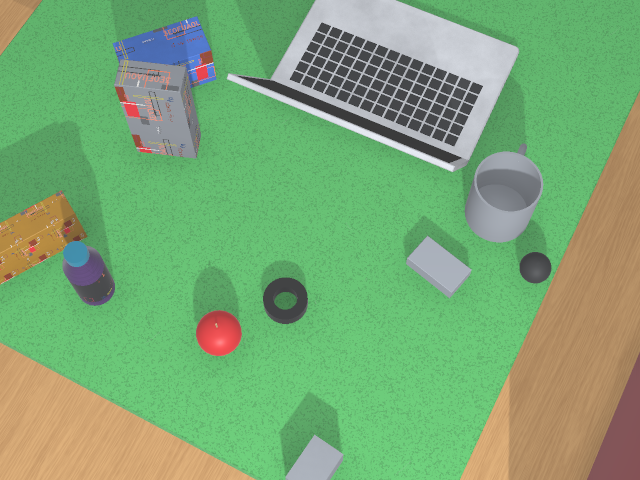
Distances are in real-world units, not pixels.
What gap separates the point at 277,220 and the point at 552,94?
0.453 metres

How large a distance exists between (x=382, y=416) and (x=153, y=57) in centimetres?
59.5

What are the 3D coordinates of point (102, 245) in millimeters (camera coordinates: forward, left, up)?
(1414, 302, -8)

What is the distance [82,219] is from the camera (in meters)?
1.430

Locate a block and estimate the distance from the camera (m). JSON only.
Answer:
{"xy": [438, 266], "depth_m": 1.376}

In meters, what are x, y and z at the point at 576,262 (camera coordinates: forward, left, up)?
(2.195, -0.554, -0.049)

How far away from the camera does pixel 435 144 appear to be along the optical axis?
4.796 ft

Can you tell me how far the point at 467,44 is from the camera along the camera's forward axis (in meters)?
1.528

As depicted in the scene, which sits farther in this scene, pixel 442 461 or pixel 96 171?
pixel 96 171

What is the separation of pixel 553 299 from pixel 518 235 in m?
0.791

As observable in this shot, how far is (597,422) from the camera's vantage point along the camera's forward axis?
2060 mm

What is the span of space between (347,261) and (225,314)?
0.192m

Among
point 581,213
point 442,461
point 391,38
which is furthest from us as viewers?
point 391,38

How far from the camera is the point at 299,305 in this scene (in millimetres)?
1359

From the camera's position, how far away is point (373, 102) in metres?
1.489

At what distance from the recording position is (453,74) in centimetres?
150.6

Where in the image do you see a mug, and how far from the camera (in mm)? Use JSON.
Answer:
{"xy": [504, 192], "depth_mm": 1441}

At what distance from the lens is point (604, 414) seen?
206.6 cm

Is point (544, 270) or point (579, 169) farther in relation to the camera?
point (579, 169)
